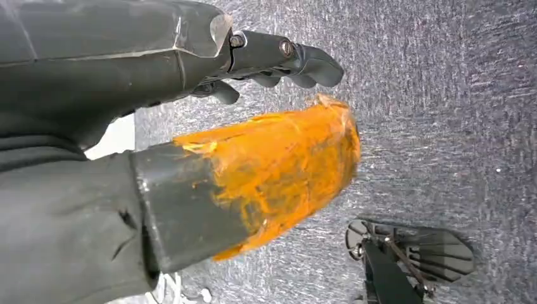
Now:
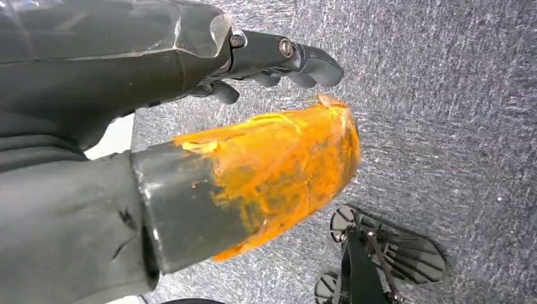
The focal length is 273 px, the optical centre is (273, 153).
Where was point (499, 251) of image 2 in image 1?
[519, 222]
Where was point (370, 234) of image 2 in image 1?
[386, 239]
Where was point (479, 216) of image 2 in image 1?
[486, 192]
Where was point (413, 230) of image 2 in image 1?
[429, 226]
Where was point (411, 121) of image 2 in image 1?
[393, 121]
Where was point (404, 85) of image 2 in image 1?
[375, 91]
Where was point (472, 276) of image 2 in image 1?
[503, 258]
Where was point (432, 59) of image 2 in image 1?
[393, 63]
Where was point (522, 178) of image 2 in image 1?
[512, 144]
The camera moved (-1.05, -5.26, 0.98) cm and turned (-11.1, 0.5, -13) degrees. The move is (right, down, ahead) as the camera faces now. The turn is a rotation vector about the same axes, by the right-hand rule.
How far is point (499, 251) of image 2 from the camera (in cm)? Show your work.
Same point in image 1: (519, 222)
Lens distortion: small
Corrected for the turn = (519, 222) rotated by (11.1, -0.5, 13) degrees = (489, 218)
Shift in y = 218 - 251 = -33 px
Pixels from centre = 218 - 153 = 65 px
Depth = (focal length × move down - pixels from centre × move ahead) / shift = (273 × (-5.26) - 65 × 0.98) / (-33) = (-1435.98 - 63.7) / (-33) = -1499.68 / (-33) = 45.4 cm
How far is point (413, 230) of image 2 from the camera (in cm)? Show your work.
Same point in image 1: (429, 226)
Lens distortion: small
Corrected for the turn = (429, 226) rotated by (11.1, -0.5, 13) degrees = (406, 203)
Shift in y = 203 - 230 = -27 px
Pixels from centre = 203 - 153 = 50 px
Depth = (focal length × move down - pixels from centre × move ahead) / shift = (273 × (-5.26) - 50 × 0.98) / (-27) = (-1435.98 - 49) / (-27) = -1484.98 / (-27) = 55.0 cm
